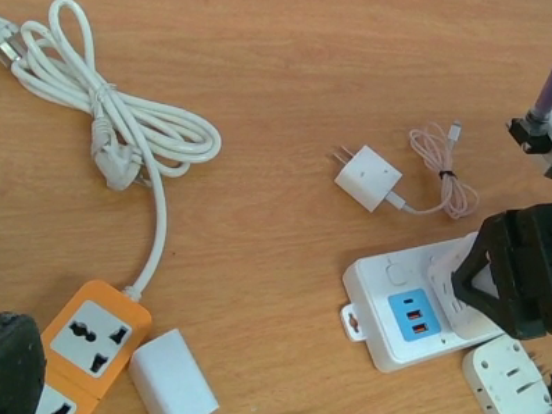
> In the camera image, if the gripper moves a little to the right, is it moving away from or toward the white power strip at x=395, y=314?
toward
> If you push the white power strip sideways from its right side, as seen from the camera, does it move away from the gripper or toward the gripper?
toward the gripper
